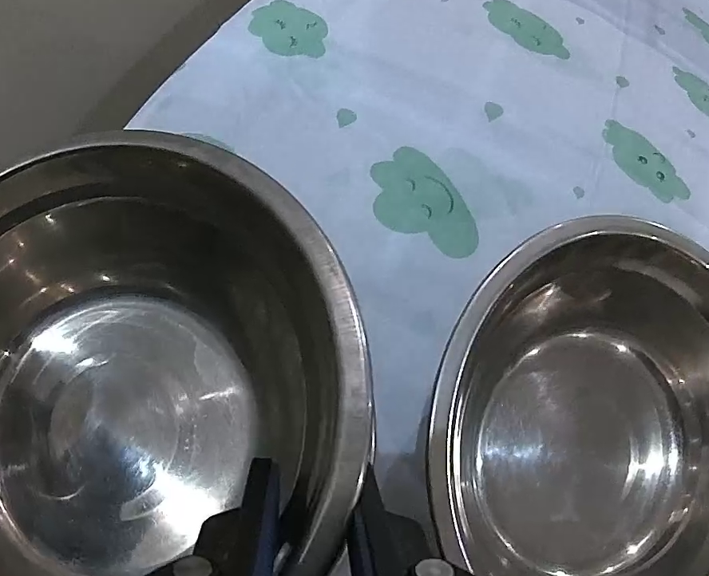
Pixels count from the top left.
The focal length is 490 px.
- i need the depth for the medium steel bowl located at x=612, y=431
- Roughly 20.4 cm.
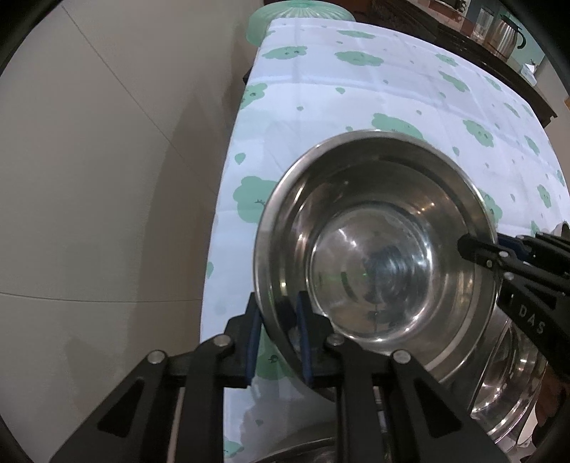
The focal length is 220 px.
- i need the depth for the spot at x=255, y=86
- Roughly 21.7 cm.
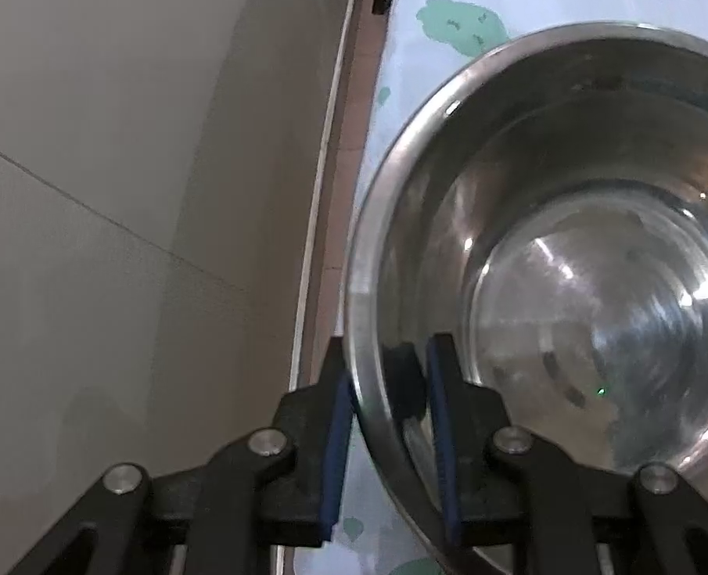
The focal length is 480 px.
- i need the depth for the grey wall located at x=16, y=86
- Roughly 26.0 cm.
